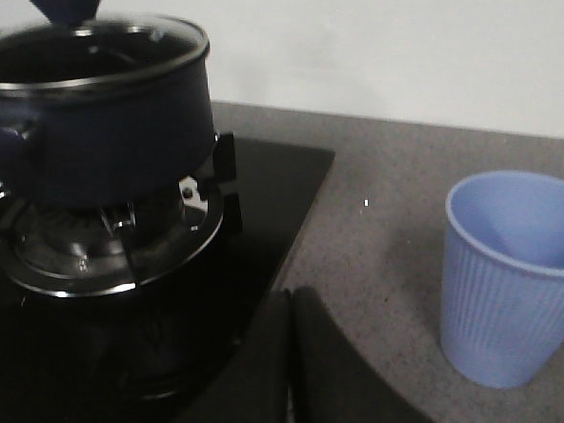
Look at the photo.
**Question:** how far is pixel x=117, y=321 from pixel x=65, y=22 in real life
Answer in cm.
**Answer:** about 19.4cm

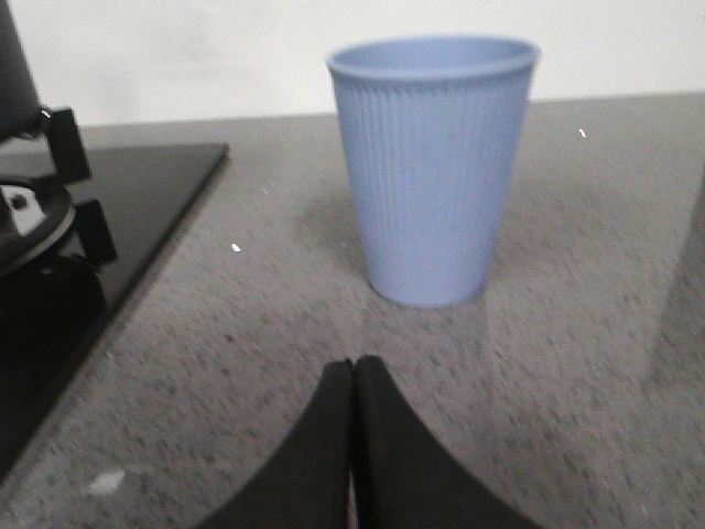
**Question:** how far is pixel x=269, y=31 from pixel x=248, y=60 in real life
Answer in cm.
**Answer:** about 3.4cm

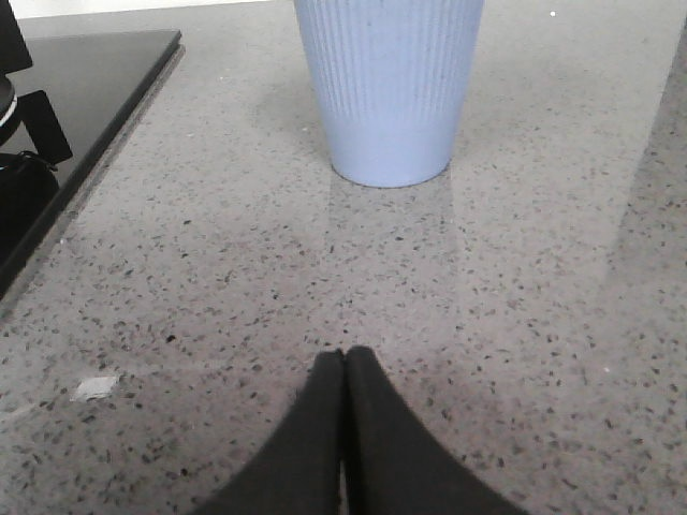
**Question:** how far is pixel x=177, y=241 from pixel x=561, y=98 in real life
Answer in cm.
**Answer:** about 22.0cm

